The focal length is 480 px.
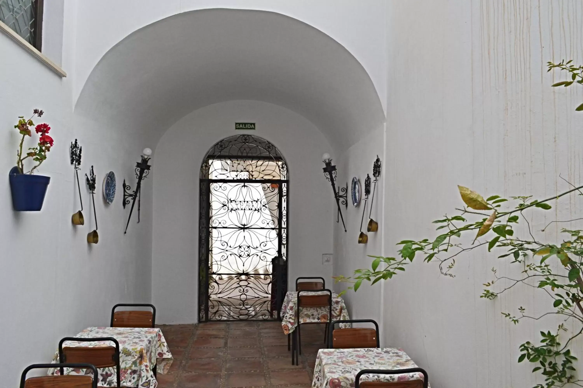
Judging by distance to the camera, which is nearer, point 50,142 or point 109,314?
point 50,142

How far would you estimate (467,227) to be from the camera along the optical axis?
3.71ft

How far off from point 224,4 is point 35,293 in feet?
8.52

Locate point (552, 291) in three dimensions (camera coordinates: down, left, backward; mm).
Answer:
(325, -873, -1620)

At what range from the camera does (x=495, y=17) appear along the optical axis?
2.22 metres

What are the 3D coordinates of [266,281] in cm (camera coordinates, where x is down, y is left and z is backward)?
(132, 38, -727)

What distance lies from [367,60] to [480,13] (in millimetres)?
1776

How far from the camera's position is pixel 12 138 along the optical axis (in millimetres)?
2799

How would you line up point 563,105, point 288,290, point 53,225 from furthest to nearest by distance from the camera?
1. point 288,290
2. point 53,225
3. point 563,105

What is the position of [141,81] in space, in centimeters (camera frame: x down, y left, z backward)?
(-113, 149, -483)

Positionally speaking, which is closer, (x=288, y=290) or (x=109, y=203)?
(x=109, y=203)

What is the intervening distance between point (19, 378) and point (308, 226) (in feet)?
15.8

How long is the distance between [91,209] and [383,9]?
10.1 feet

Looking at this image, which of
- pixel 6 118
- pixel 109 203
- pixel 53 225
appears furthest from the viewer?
pixel 109 203

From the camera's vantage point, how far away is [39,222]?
3.17 metres

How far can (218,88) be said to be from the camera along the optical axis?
6359mm

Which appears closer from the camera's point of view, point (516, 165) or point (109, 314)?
point (516, 165)

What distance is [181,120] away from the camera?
23.5 feet

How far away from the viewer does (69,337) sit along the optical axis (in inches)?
133

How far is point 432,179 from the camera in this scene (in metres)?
2.99

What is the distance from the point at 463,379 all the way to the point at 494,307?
0.55 m

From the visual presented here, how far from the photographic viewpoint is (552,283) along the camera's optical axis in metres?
1.40

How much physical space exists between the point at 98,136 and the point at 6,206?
1.83m
